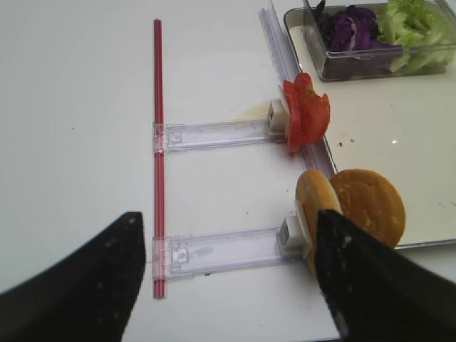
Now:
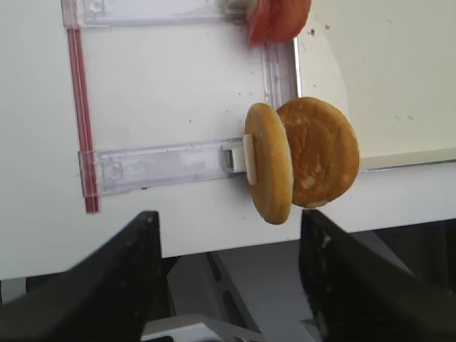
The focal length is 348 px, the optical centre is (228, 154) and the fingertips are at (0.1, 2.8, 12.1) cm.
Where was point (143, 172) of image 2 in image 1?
[206, 258]
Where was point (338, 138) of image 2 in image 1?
[377, 187]
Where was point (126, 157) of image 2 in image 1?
[192, 244]
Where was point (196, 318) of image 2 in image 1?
out of view
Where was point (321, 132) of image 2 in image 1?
[362, 189]
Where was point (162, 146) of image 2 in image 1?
[224, 234]
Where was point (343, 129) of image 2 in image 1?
[379, 179]
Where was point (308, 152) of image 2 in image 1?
[356, 211]
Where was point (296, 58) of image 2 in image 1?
[327, 151]
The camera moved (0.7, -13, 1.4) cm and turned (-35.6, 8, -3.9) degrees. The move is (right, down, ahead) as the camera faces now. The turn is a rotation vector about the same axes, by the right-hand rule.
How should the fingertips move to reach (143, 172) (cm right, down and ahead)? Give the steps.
In image 1: (206, 258)
Lens distortion: small
Corrected for the turn = (206, 258) rotated by (35.6, -8, 3.9) degrees = (155, 30)
Parallax in y = 30 - 172 = -142 px
Pixels from centre = 30 - 154 = -124 px
Depth = (focal length × move down - pixels from centre × move ahead) / parallax = (348 × (-13) - (-124) × 1.4) / (-142) = (-4524 - (-173.6)) / (-142) = -4350.4 / (-142) = 30.6 cm
Right of the camera = (x - centre x) × depth / focal length = (143 - 228) × 30.6 / 348 = -7.5 cm
Down from the camera = (y - centre y) × depth / focal length = (172 - 154) × 30.6 / 348 = 1.6 cm
Offset = (right, down, depth) - fingertips = (-7.5, 1.6, 30.6) - (0.1, 2.8, 12.1) = (-7.6, -1.2, 18.5) cm
Would the fingertips close on that exact spot? no
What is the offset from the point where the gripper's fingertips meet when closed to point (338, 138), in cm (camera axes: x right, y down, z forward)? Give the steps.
In image 1: (377, 187)
Lens distortion: small
Corrected for the turn = (377, 187) rotated by (35.6, -8, 3.9) degrees = (342, -34)
Parallax in y = -34 - 138 = -172 px
Pixels from centre = -34 - 154 = -188 px
Depth = (focal length × move down - pixels from centre × move ahead) / parallax = (348 × (-13) - (-188) × 1.4) / (-172) = (-4524 - (-263.2)) / (-172) = -4260.8 / (-172) = 24.8 cm
Right of the camera = (x - centre x) × depth / focal length = (338 - 228) × 24.8 / 348 = 7.8 cm
Down from the camera = (y - centre y) × depth / focal length = (138 - 154) × 24.8 / 348 = -1.1 cm
Offset = (right, down, depth) - fingertips = (7.8, -1.1, 24.8) - (0.1, 2.8, 12.1) = (7.7, -3.9, 12.7) cm
Would the fingertips close on that exact spot? no
